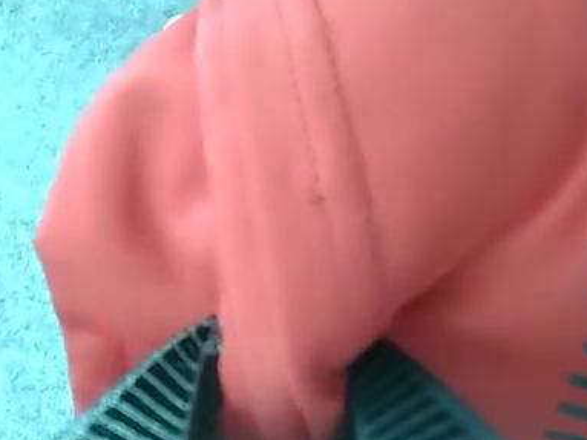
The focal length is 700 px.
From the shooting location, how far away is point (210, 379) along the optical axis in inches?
4.52

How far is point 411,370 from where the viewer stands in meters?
0.113

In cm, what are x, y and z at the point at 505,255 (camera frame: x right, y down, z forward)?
(3.7, 0.6, 12.3)

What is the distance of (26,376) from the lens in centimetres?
31.0

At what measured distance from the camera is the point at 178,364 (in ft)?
0.371

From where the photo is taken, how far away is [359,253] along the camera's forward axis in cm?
11.2

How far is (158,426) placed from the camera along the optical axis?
3.90 inches

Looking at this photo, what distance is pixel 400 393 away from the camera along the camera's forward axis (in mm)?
107

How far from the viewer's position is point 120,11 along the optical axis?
1.121 feet

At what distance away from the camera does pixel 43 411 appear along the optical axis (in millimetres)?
305
